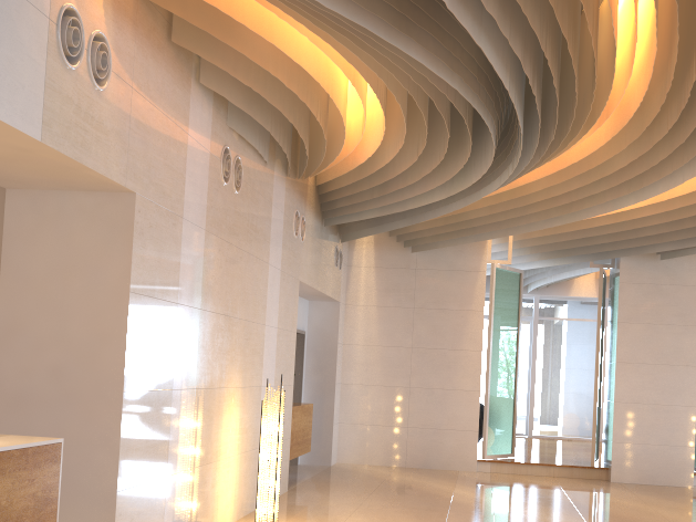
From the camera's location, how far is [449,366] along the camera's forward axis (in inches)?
623

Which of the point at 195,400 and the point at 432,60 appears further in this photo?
the point at 195,400

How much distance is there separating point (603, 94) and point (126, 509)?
211 inches

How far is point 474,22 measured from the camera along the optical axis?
5865 mm

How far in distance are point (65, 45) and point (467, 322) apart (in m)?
11.2

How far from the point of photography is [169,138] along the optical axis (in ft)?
23.4

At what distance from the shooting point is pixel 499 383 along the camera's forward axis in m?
16.1

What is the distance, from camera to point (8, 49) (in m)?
4.77

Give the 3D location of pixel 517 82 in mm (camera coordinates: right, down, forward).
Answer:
(1247, -1310, 7311)

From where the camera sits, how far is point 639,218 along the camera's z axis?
13.9 meters

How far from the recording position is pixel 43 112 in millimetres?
5152

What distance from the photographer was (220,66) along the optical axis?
7577 mm

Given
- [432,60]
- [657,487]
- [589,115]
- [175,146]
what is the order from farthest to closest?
1. [657,487]
2. [589,115]
3. [175,146]
4. [432,60]

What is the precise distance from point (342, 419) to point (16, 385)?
9895mm

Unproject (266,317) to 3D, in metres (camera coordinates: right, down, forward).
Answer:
(-0.87, 0.61, 10.40)

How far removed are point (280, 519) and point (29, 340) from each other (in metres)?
4.03

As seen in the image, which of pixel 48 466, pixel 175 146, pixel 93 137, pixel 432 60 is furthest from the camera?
pixel 175 146

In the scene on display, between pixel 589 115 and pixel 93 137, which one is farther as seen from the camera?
pixel 589 115

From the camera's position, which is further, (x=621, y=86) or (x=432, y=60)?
(x=621, y=86)

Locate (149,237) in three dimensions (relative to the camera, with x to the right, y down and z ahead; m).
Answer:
(-1.36, -0.16, 6.78)

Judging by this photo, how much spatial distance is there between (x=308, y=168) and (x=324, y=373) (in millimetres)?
4500

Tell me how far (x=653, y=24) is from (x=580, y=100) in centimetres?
151

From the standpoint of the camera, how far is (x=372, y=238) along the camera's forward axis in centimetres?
1626
